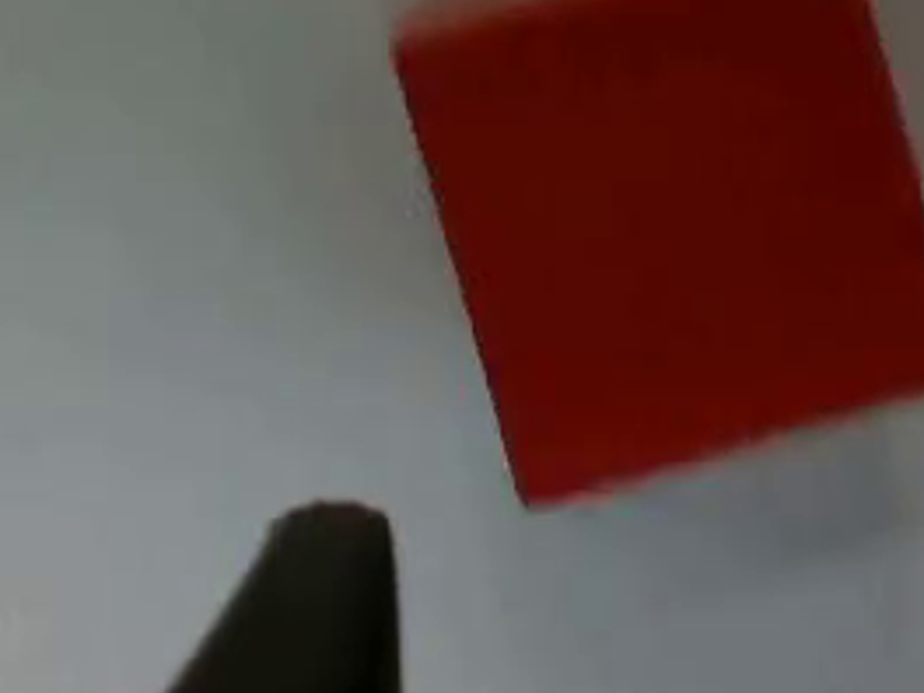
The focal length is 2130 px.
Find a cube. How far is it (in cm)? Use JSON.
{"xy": [677, 211], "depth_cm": 20.4}
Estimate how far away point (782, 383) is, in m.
0.206
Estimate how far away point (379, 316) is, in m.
0.256
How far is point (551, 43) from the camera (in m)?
0.202
